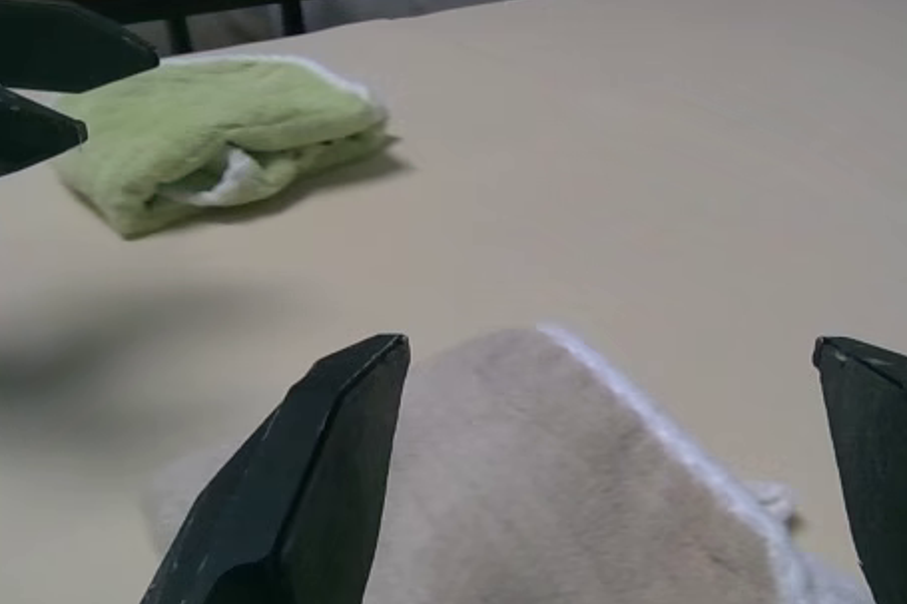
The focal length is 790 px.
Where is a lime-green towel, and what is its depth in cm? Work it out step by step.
Pixel: (192, 136)
Edge pixels: (61, 176), (361, 86)
Size in the image = sqrt((361 - 61)^2 + (176 - 86)^2) = 313 px
Actual size: about 16.2 cm
Distance from the camera = focal length * actual size / size in the image = 790 * 16.2 / 313 = 40.9 cm
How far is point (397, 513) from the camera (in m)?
0.196
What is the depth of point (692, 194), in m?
0.449
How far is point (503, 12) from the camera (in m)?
0.840
